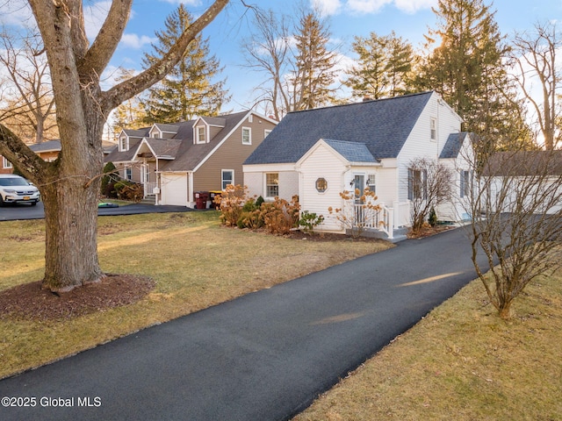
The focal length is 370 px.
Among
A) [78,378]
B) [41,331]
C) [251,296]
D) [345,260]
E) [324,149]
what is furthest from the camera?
[324,149]

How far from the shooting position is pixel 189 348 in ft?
15.0

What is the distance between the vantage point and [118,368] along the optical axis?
4070 millimetres

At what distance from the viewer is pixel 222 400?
346 centimetres

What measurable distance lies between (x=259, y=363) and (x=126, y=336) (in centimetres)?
199

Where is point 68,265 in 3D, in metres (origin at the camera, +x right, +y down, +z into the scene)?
(-3.50, 0.91, 6.06)

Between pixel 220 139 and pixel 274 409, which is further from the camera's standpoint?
pixel 220 139

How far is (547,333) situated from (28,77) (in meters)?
9.18

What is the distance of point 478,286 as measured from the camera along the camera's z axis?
707 centimetres

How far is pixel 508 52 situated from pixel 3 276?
111ft

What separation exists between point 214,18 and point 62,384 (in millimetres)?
6352

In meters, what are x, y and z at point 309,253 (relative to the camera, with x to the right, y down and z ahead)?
(0.80, 1.22, 10.31)

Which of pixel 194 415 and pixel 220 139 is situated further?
pixel 220 139

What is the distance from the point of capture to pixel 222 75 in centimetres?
3938

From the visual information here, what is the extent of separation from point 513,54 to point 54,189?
31.6 metres

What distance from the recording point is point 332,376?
12.8 ft

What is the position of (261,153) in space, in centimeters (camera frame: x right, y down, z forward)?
(-103, -300, 1916)

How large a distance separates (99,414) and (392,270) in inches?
265

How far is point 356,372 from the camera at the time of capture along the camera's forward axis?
3959 mm

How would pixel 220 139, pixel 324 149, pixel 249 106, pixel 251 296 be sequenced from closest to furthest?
pixel 251 296 → pixel 324 149 → pixel 220 139 → pixel 249 106

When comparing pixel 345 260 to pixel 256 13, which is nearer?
pixel 256 13

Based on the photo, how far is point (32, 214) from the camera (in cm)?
1747

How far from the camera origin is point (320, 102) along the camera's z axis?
35.1 m
